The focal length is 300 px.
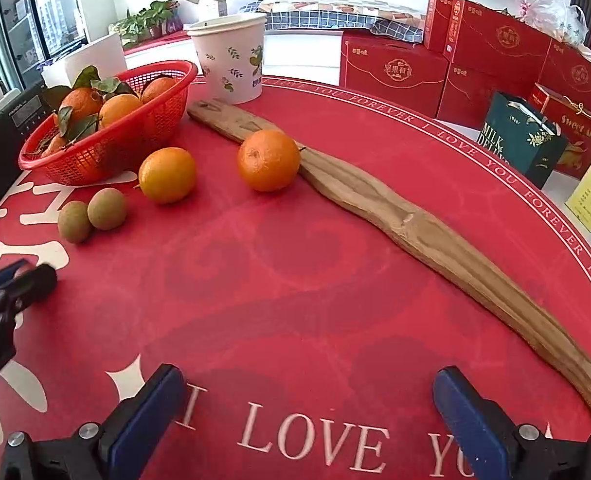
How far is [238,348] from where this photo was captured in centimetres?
11.4

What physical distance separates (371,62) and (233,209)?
1108 mm

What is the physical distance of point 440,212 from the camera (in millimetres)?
161

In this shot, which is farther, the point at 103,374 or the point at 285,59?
the point at 285,59

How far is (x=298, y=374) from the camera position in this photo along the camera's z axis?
4.20 inches

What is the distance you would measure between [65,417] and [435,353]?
17.1 centimetres

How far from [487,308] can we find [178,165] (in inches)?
6.80

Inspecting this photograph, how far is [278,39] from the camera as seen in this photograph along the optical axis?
1.18 metres

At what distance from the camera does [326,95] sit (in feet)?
0.87

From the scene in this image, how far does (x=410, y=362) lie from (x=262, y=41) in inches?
10.55

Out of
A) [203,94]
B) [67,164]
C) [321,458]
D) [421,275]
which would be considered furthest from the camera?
[203,94]

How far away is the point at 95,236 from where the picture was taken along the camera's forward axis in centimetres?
16.0

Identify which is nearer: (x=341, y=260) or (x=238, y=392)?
(x=238, y=392)

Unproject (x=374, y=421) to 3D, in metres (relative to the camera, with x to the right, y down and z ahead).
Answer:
(0.029, 0.066, 0.093)

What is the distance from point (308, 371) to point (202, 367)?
0.04 metres

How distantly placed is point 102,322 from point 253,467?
0.10m

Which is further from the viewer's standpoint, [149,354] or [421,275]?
[421,275]

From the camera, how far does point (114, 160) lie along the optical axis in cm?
17.8

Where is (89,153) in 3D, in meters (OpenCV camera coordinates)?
(-0.134, -0.061, 0.157)

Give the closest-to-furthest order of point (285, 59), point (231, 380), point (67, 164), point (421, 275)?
point (231, 380) < point (421, 275) < point (67, 164) < point (285, 59)

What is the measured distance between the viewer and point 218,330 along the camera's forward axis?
120 millimetres

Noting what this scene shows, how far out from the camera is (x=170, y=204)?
0.562 feet

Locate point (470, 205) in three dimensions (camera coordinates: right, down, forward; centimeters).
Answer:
(10.9, -2.5, 16.5)
